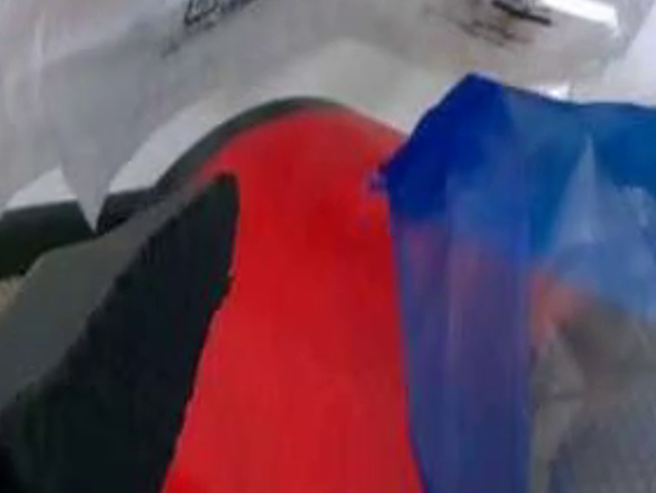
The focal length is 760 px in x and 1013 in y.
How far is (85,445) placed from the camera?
93 mm

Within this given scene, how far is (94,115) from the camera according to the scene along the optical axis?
12.47 inches

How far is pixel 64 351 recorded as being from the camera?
90 mm

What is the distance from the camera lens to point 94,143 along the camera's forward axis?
327 mm

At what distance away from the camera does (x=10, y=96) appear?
0.892 ft

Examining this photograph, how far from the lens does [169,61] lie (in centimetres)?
33.5

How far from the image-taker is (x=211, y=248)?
0.123 metres
